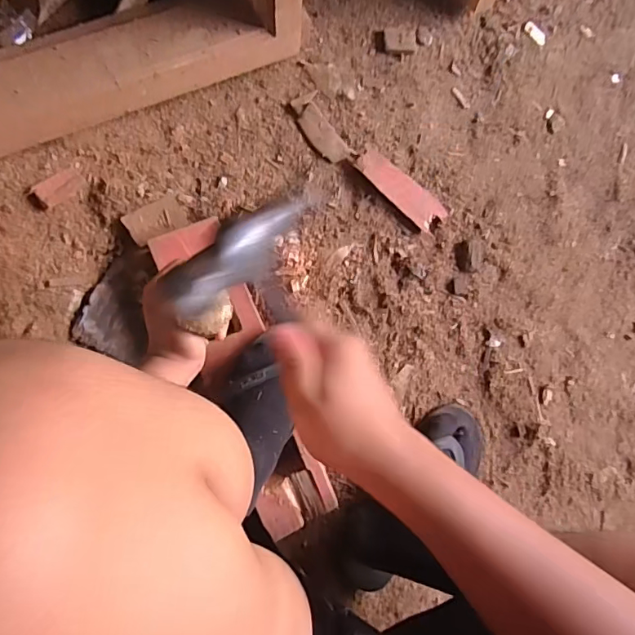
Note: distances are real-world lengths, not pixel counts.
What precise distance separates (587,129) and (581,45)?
0.144 m

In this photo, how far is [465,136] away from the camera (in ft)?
2.576

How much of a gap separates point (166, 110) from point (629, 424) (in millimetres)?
839

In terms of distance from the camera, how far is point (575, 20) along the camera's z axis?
83.8 centimetres

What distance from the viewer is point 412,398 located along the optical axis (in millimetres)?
718

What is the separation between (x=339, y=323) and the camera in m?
0.720

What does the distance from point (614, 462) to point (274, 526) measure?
1.730ft

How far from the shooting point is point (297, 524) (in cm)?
62.7

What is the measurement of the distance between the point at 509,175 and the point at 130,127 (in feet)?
1.902

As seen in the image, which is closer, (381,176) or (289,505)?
(289,505)

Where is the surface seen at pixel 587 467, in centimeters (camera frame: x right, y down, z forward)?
(40.5, 22.6, 75.4)

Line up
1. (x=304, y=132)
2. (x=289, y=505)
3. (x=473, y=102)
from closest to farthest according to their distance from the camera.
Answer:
(x=289, y=505)
(x=304, y=132)
(x=473, y=102)

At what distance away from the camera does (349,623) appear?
41.0 cm

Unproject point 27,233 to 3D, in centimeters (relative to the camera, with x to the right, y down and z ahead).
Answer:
(-38.3, -11.0, 63.7)

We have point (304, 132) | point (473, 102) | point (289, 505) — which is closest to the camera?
point (289, 505)

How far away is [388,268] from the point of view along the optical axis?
0.739 meters

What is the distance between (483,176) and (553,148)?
14.1cm

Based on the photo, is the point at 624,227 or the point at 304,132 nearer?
the point at 304,132

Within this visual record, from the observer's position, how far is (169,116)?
0.691m

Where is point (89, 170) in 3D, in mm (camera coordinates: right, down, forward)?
(-312, -200, 663)

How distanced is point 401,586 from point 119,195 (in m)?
0.660

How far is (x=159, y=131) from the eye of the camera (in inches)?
27.08

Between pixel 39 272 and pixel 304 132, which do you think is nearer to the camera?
pixel 39 272
